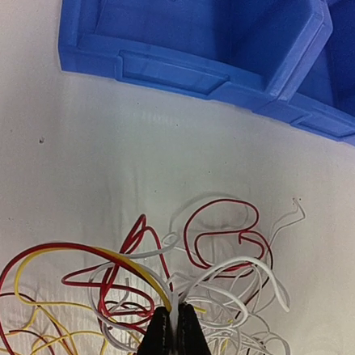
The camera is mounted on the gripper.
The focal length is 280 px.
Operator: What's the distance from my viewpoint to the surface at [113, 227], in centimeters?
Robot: Somewhere near 19.6 cm.
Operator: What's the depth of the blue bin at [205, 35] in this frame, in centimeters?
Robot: 23.5 cm from the camera.
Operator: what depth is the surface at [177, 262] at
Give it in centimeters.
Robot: The depth is 20.8 cm.
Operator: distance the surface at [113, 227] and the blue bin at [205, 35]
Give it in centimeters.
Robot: Looks like 18.9 cm.
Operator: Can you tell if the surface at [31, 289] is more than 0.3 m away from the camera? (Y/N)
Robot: N.
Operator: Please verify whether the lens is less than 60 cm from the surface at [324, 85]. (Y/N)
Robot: Y.
